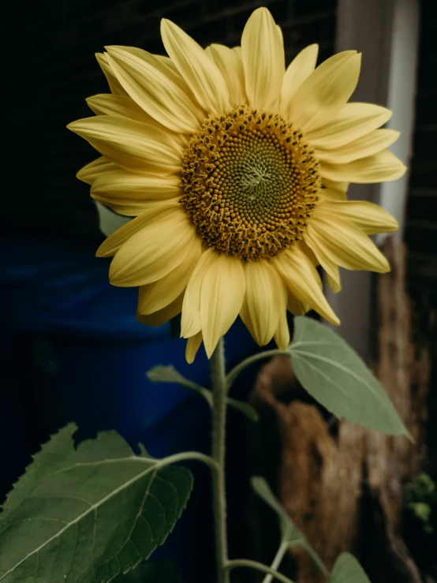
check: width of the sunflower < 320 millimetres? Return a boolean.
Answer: true
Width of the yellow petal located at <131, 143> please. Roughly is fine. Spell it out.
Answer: twenty-one millimetres
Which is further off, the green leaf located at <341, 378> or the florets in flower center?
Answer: the green leaf
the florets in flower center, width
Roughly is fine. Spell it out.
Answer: seventy-four millimetres
